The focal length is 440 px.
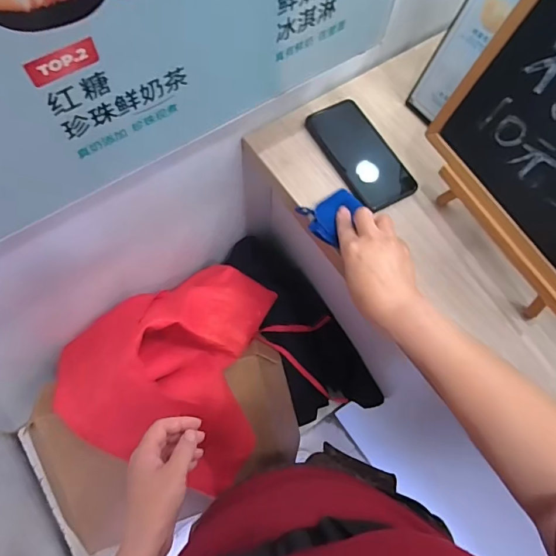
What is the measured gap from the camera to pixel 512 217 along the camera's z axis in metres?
0.453

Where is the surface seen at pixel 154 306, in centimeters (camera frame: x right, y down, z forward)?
(-17.6, 4.1, 63.0)

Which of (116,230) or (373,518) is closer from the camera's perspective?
(373,518)

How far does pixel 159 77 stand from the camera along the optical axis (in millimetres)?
333

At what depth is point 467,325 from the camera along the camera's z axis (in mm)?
486

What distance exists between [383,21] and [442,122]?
0.122 meters

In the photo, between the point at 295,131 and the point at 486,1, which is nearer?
the point at 486,1

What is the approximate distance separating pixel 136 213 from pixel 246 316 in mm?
231

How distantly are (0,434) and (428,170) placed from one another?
2.816ft

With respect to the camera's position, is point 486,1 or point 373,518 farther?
point 486,1

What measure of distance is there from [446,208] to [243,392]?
400mm

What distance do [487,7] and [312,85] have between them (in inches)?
8.53

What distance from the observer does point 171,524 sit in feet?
1.258

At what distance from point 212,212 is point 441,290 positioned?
35.9 centimetres

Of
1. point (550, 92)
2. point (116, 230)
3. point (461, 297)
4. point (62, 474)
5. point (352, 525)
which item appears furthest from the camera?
point (62, 474)

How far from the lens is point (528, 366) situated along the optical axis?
467 mm

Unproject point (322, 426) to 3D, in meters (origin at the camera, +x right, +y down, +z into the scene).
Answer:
(0.124, 0.416, 1.238)

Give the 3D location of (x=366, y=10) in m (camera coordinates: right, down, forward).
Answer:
(0.083, -0.252, 0.415)

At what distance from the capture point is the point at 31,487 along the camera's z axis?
80.1 centimetres

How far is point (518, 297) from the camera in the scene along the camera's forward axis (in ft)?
1.619

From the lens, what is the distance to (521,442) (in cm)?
33.0

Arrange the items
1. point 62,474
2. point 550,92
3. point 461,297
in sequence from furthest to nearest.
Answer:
point 62,474, point 461,297, point 550,92

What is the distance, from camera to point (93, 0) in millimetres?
259
